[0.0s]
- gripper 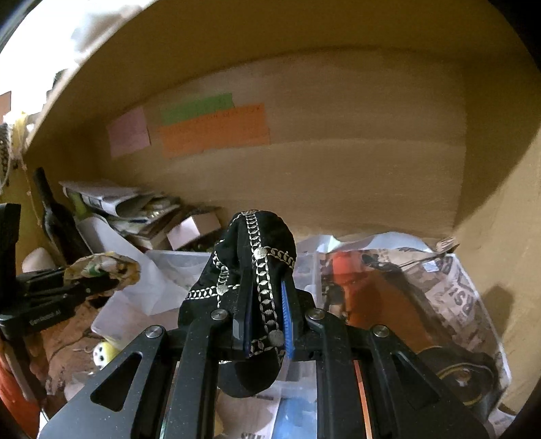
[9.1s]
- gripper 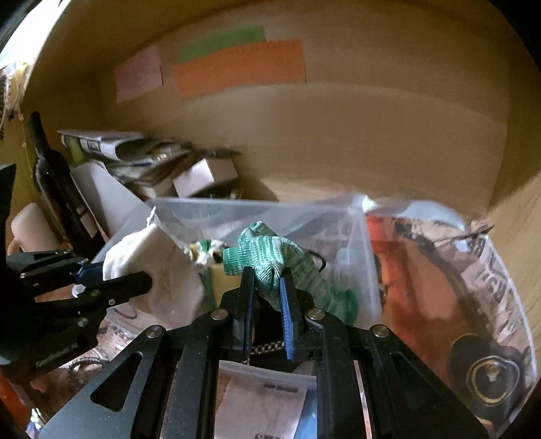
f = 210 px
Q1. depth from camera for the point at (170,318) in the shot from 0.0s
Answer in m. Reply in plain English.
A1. In camera coordinates, the point at (170,318) in the shot from 0.0s has a depth of 0.258 meters.

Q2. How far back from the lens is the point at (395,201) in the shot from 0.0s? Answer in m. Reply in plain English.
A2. By my estimate, the point at (395,201) in the shot from 0.0s is 0.283 meters from the camera.

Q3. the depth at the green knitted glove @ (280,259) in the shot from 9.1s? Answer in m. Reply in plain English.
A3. The z-distance from the camera to the green knitted glove @ (280,259) in the shot from 9.1s is 0.122 meters.

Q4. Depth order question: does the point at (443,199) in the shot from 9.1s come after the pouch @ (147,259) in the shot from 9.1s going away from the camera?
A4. Yes.

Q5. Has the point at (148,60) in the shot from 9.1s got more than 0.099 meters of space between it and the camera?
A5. Yes.

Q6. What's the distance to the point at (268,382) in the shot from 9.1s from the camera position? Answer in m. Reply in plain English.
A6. The point at (268,382) in the shot from 9.1s appears at a camera distance of 0.134 meters.

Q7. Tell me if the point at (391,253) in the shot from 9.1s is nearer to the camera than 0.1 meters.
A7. No.

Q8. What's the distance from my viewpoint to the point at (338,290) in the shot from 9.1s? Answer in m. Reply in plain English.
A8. The photo places the point at (338,290) in the shot from 9.1s at a depth of 0.138 meters.

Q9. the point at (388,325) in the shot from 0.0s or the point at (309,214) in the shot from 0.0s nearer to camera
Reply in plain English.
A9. Of the point at (388,325) in the shot from 0.0s and the point at (309,214) in the shot from 0.0s, the camera is closer to the point at (388,325) in the shot from 0.0s.

